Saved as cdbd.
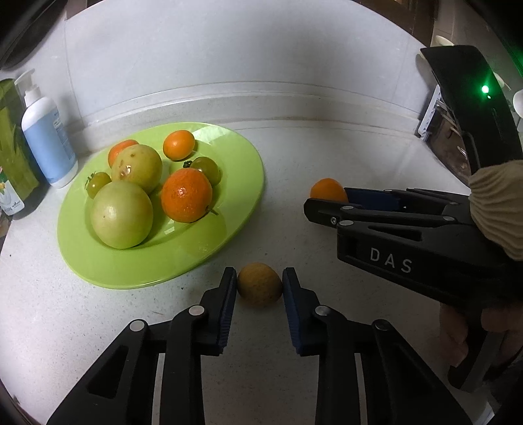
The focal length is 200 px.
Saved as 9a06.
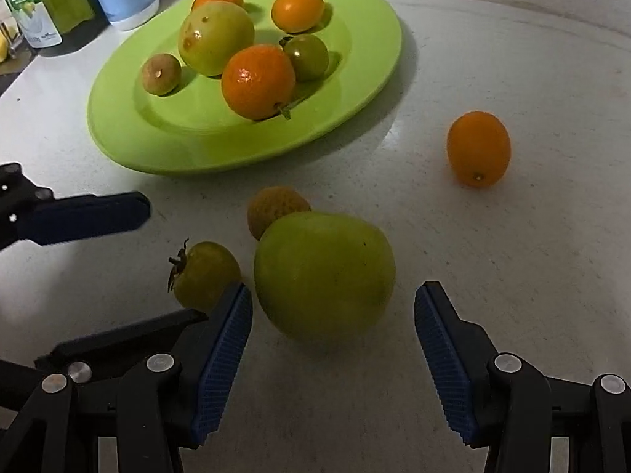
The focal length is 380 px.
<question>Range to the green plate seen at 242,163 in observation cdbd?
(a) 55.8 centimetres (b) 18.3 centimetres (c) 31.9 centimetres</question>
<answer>(b)</answer>
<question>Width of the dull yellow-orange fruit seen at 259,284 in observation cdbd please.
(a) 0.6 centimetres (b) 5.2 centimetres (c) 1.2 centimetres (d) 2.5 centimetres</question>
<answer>(d)</answer>
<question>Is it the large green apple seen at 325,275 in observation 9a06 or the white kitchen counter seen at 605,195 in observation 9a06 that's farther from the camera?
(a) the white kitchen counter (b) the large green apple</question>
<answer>(a)</answer>
